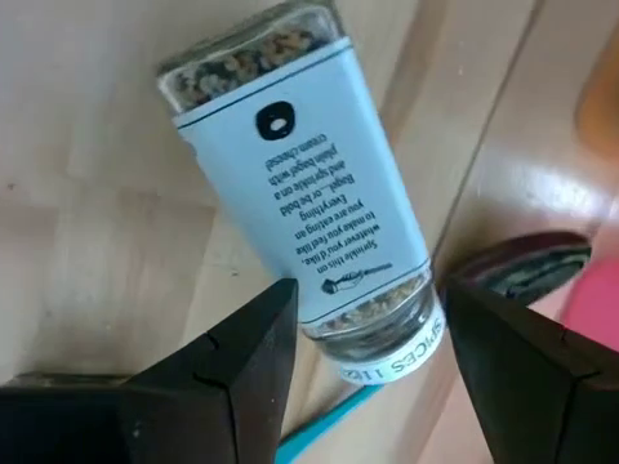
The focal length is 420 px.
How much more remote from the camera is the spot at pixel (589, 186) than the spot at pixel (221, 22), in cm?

Roughly 5.8 centimetres farther from the camera.

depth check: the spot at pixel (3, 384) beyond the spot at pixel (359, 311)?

yes

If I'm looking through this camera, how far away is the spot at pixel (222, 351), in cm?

The depth is 7.0 centimetres.

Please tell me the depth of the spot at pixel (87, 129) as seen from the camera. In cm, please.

It's 12.5 centimetres away.

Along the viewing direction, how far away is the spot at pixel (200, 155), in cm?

Roughly 9.6 centimetres from the viewpoint.

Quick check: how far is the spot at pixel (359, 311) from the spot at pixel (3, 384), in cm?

Best guess: 12.0 centimetres.

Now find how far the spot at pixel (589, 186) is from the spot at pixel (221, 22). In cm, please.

Close to 16.8 centimetres.

